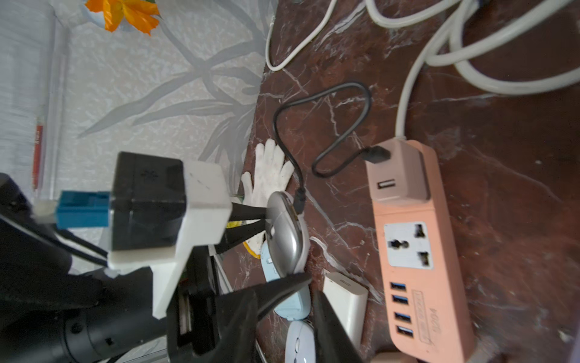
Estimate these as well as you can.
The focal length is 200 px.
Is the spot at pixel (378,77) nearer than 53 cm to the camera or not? Yes
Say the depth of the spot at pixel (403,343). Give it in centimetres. 16.4 cm
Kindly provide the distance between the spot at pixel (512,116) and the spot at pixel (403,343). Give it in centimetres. 18.1 cm
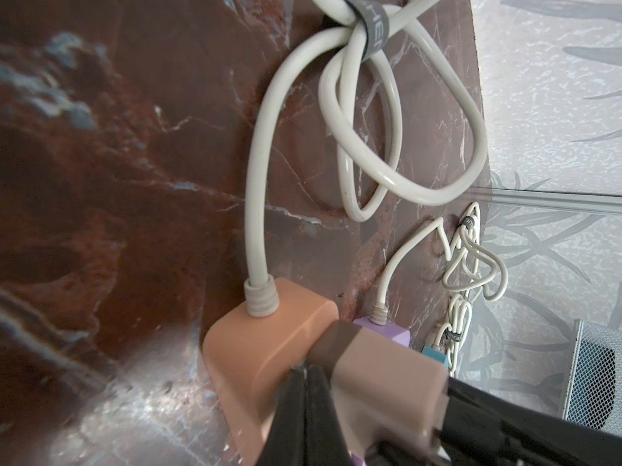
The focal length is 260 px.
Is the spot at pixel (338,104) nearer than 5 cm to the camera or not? No
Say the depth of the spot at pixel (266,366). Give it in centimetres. 8.7 cm
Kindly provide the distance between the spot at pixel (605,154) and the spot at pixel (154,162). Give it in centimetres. 77.2 cm
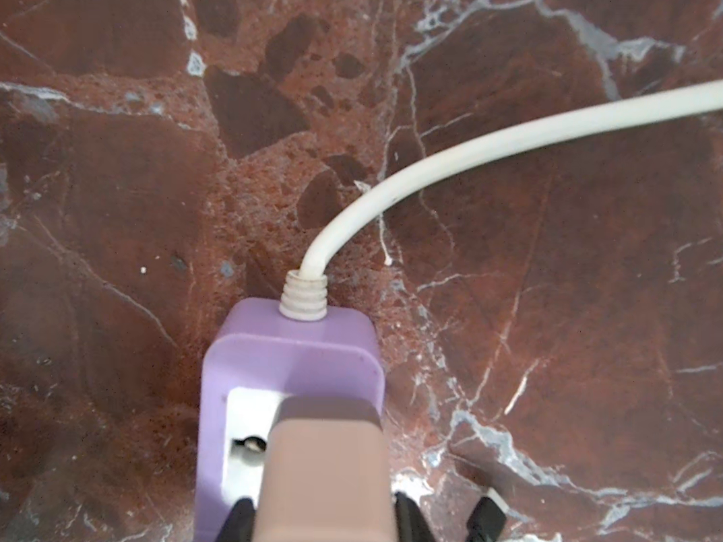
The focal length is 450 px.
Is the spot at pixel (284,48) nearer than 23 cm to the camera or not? Yes
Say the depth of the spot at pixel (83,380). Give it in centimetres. 14.8 cm
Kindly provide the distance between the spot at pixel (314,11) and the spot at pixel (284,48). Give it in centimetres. 1.3 cm
